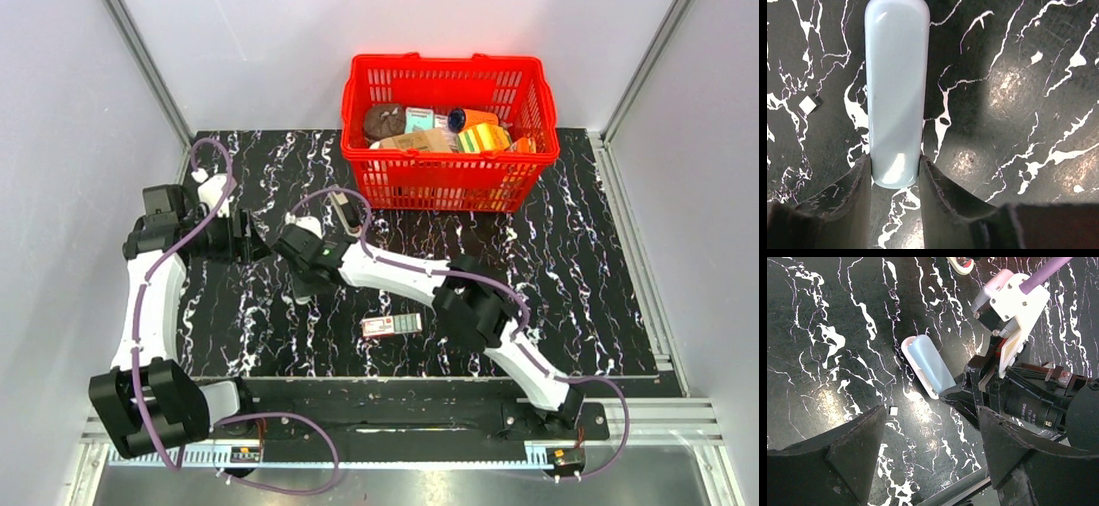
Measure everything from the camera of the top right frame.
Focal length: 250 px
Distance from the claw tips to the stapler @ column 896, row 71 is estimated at 6 cm.
